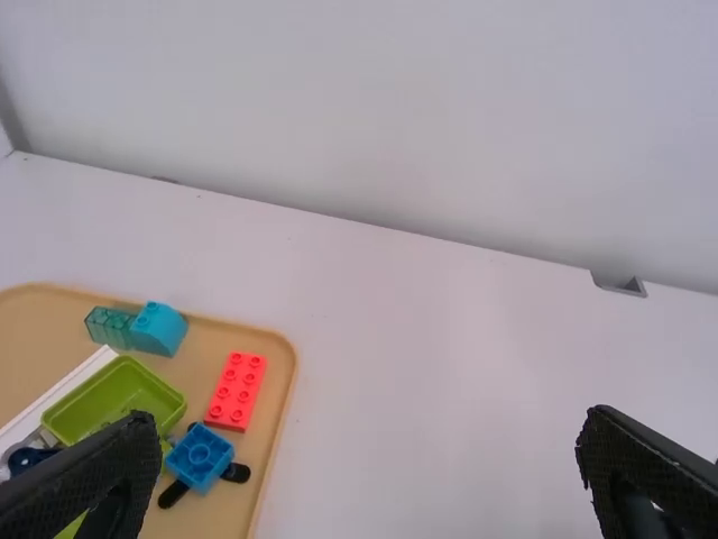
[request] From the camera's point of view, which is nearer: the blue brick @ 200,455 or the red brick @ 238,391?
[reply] the blue brick
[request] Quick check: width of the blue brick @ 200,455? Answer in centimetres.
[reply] around 3.8 centimetres
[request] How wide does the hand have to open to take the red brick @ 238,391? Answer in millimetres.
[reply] around 32 millimetres
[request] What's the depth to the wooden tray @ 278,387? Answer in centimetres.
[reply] around 36.3 centimetres
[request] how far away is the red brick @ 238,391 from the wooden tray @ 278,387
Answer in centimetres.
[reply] around 3.4 centimetres
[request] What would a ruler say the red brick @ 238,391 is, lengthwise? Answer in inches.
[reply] around 2.5 inches
